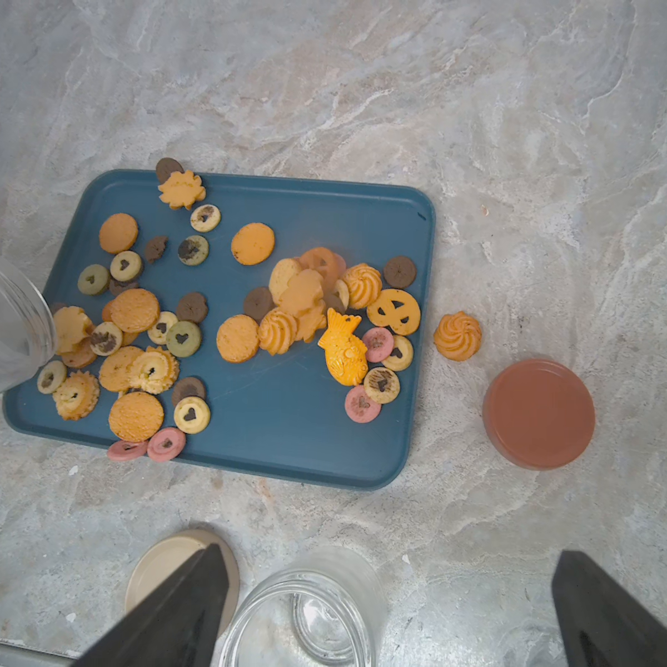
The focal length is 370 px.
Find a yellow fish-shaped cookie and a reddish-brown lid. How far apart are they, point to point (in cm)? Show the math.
Yellow fish-shaped cookie: pixel (343, 356), depth ~ 31.1 cm
Reddish-brown lid: pixel (538, 412), depth ~ 29.6 cm
Gap across the image ~ 16.2 cm
Depth gap = 31.1 - 29.6 = 1.5 cm
Total distance = sqrt(gap across the image**2 + depth gap**2) = sqrt(16.2**2 + 1.5**2) = 16.3 cm
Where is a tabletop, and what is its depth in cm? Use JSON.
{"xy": [622, 173], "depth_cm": 36.3}
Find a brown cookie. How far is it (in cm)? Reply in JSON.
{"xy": [168, 168], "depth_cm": 39.4}
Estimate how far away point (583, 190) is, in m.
0.363
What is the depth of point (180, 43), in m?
0.471
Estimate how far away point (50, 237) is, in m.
0.412
